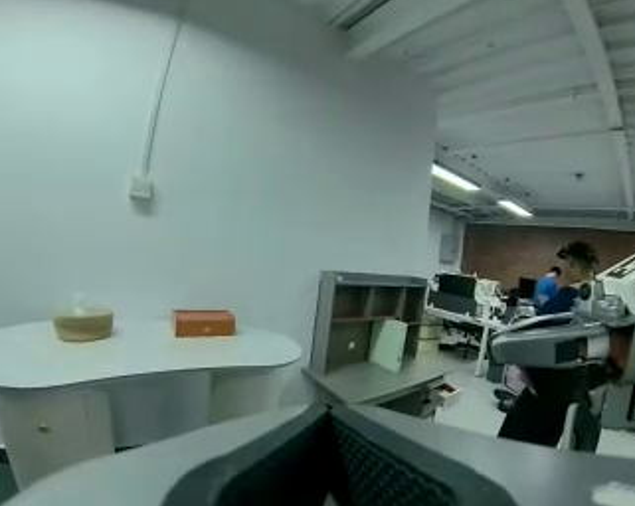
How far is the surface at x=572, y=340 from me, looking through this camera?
0.20 m
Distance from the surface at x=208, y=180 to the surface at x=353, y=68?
1.20 m
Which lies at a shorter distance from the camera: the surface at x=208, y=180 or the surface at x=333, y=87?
the surface at x=208, y=180
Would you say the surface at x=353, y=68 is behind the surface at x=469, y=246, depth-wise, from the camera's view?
no
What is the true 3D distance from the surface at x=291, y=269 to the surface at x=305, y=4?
1.59 m
